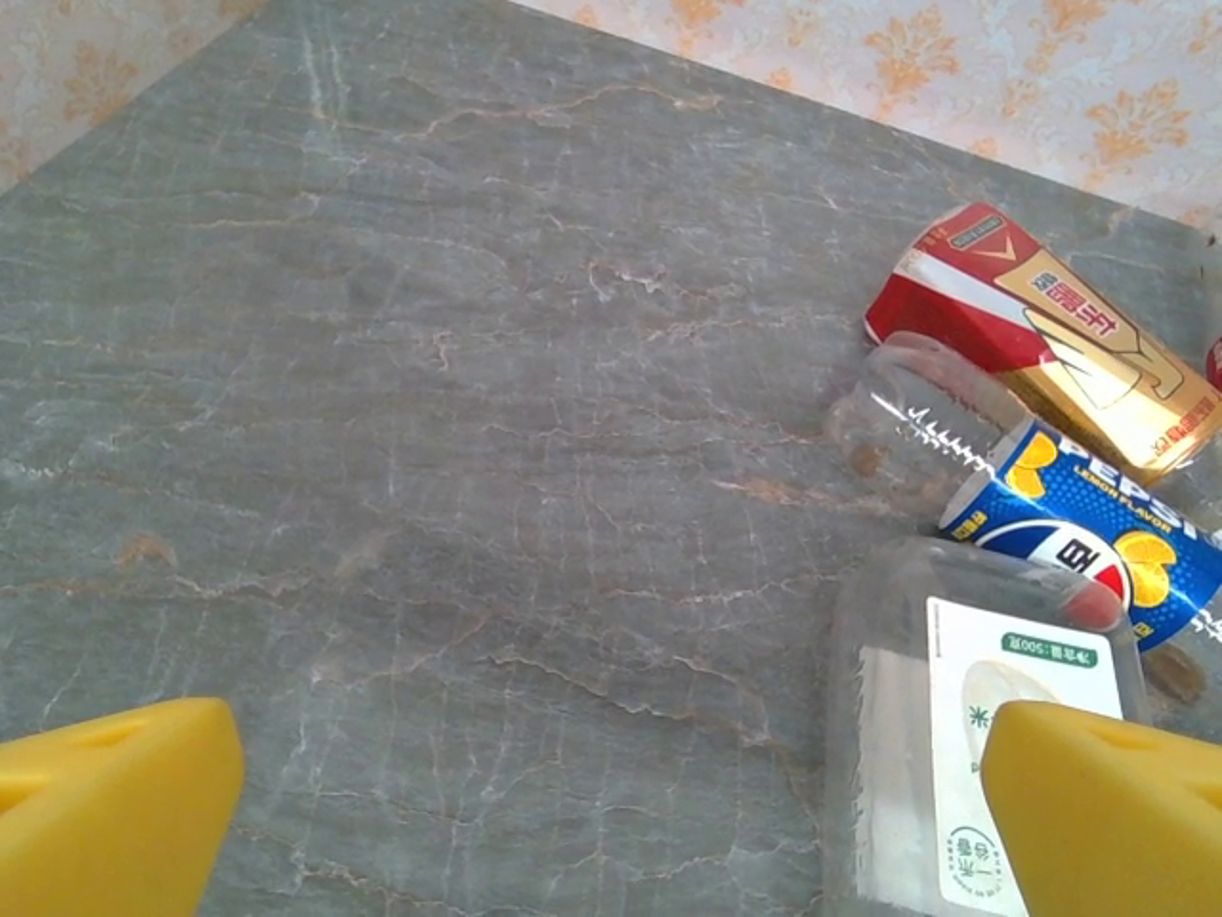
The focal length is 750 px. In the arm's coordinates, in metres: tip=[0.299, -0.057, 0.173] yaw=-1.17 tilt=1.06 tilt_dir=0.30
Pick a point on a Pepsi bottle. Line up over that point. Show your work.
Pepsi bottle: pixel (1089, 545)
Where the gripper would land: (520, 872)
Offset right in the image ≈ 0.187 m
Offset up in the image ≈ 0.097 m
Image right, in the arm's axes = (cos(yaw), sin(yaw)) = (cos(-1.17), sin(-1.17)) = (0.390, -0.921)
Image up, in the arm's axes = (-sin(yaw), cos(yaw)) = (0.921, 0.390)
Move = offset right × image right + offset up × image up = 0.187 × (0.390, -0.921) + 0.097 × (0.921, 0.390) = (0.162, -0.134) m
New position = tip + move = (0.299, -0.057) + (0.162, -0.134) = (0.461, -0.191) m
Length of the move = √(0.162² + (-0.134)²) = 0.210 m
Lined up to begin with (within 0.02 m)? 0.210 ≥ 0.02, so no
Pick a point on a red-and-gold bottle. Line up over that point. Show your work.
Red-and-gold bottle: pixel (1041, 325)
Where the gripper would land: (520, 872)
Offset right in the image ≈ 0.194 m
Offset up in the image ≈ 0.192 m
Image right, in the arm's axes = (cos(yaw), sin(yaw)) = (cos(-1.17), sin(-1.17)) = (0.390, -0.921)
Image up, in the arm's axes = (-sin(yaw), cos(yaw)) = (0.921, 0.390)
Move = offset right × image right + offset up × image up = 0.194 × (0.390, -0.921) + 0.192 × (0.921, 0.390) = (0.252, -0.104) m
New position = tip + move = (0.299, -0.057) + (0.252, -0.104) = (0.551, -0.161) m
Length of the move = √(0.252² + (-0.104)²) = 0.273 m
Lined up to begin with (within 0.02 m)? 0.273 ≥ 0.02, so no
